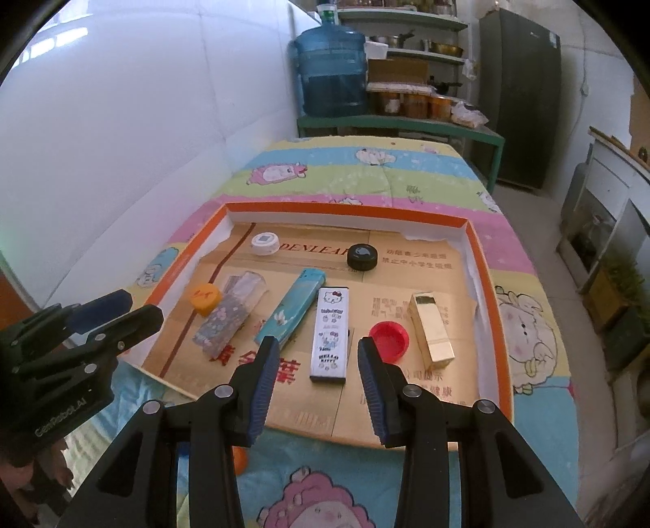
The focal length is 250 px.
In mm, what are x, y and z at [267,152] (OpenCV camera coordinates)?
(-132, -310, 557)

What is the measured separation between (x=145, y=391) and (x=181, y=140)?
368mm

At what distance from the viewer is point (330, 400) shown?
0.157 meters

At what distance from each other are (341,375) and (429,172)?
0.410 m

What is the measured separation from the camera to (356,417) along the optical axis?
14.6 centimetres

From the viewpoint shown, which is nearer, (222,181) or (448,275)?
(448,275)

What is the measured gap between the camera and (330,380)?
0.523 feet

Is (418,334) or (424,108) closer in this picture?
(418,334)

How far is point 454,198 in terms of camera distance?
335mm

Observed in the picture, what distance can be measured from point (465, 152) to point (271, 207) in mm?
2225

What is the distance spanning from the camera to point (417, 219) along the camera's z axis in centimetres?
25.5

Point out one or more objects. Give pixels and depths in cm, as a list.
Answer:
- orange-rimmed cardboard tray (349, 215): 27.5 cm
- white Hello Kitty lighter (331, 333): 17.8 cm
- red cap (388, 339): 17.8 cm
- teal lighter (290, 311): 19.4 cm

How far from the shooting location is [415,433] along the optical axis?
5.8 centimetres

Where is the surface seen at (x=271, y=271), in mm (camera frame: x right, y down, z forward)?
(-48, -7, 243)

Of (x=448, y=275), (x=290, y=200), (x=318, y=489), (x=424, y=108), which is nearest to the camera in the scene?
(x=318, y=489)

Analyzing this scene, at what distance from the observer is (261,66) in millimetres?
491

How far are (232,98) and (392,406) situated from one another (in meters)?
0.597

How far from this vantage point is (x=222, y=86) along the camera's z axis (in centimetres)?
37.5
